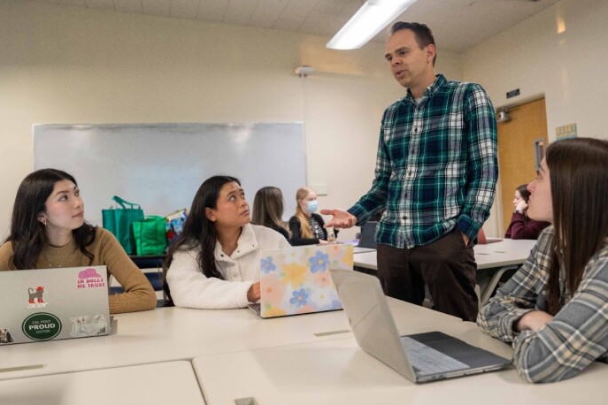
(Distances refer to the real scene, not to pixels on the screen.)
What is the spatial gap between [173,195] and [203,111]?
940 mm

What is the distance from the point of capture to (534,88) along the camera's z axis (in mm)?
5274

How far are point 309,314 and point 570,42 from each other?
14.2 feet

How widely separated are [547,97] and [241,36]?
320cm

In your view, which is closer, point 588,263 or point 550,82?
point 588,263

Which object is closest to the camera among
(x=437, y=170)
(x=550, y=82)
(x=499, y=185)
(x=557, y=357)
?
(x=557, y=357)

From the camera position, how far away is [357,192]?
623 cm

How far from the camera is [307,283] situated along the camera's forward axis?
1.64 metres

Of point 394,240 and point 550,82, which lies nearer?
point 394,240

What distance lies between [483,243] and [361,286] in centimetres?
300

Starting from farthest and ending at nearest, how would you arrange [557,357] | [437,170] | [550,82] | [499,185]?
1. [499,185]
2. [550,82]
3. [437,170]
4. [557,357]

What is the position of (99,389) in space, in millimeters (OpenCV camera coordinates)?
(-381, 349, 1041)

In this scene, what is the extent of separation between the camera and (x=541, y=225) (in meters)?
4.08

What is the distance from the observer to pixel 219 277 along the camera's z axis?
2.08m

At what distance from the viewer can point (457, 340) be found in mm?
1206

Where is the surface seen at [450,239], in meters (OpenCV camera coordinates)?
(0.51, 0.13, 1.90)

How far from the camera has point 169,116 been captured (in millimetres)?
5660

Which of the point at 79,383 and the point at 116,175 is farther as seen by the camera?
the point at 116,175

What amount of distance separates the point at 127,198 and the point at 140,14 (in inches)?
75.1

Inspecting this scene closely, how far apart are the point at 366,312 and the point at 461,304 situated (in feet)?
3.05

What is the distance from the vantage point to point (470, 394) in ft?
2.98

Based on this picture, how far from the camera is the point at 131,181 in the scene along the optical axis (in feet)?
18.1

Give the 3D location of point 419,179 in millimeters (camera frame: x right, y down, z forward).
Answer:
(431, -84, 2021)
